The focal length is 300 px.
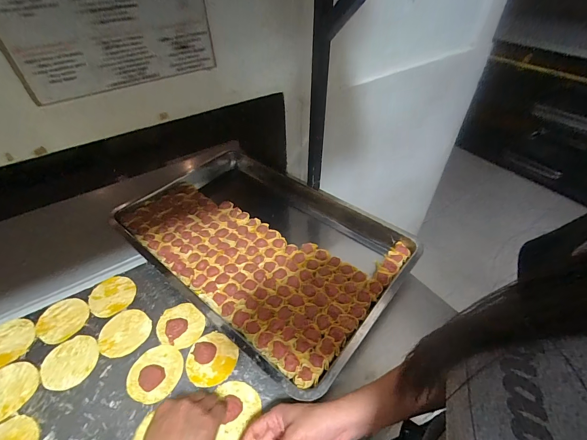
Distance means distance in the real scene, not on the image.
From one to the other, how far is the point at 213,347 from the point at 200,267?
156mm

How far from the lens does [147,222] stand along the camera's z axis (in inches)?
27.01

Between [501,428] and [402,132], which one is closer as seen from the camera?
[501,428]

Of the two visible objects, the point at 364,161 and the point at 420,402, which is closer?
the point at 420,402

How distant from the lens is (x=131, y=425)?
0.435 m

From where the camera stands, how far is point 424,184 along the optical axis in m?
1.366

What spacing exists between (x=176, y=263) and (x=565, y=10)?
143.3 cm

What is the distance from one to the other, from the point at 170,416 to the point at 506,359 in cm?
34.6

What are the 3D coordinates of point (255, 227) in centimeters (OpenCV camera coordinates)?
(-8.3, 1.8, 67.6)

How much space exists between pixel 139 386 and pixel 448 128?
124.4 cm

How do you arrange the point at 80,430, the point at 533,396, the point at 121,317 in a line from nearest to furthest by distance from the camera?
the point at 533,396 → the point at 80,430 → the point at 121,317

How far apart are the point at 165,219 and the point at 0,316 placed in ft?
1.096

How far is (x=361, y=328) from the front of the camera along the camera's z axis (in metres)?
0.485

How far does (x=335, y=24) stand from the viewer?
20.84 inches

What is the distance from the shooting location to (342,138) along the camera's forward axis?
950 millimetres

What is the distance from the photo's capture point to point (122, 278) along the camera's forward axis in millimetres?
616

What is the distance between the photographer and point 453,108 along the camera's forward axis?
3.551 feet

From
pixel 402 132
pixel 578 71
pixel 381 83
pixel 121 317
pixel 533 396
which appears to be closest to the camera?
pixel 533 396

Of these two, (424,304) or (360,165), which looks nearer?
(424,304)

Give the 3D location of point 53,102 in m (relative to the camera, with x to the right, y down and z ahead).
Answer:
(-0.348, -0.171, 0.443)

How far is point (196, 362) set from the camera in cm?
49.2

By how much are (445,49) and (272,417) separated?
928mm

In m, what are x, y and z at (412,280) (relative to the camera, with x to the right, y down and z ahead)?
(0.238, 0.122, 0.607)
